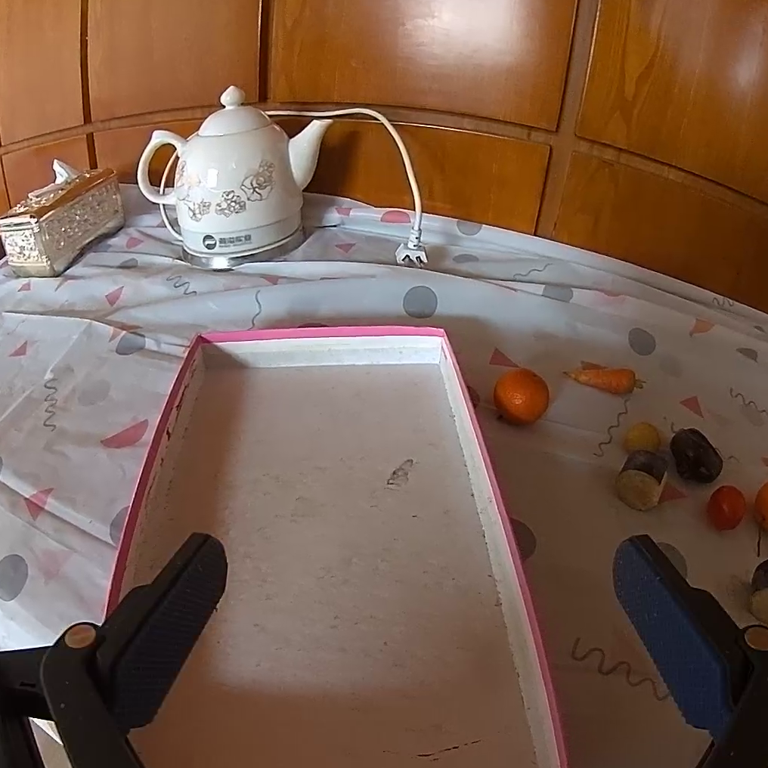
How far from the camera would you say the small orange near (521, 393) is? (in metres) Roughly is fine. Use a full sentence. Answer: The z-distance from the camera to the small orange near (521, 393) is 0.30 metres.
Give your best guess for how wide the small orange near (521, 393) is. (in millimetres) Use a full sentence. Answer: The small orange near (521, 393) has a width of 37 millimetres.
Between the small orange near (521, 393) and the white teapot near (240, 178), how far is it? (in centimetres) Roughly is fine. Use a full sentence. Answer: The distance from the white teapot near (240, 178) to the small orange near (521, 393) is 35 centimetres.
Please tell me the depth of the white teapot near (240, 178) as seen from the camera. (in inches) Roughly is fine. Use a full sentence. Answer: The white teapot near (240, 178) appears at a camera distance of 16 inches.
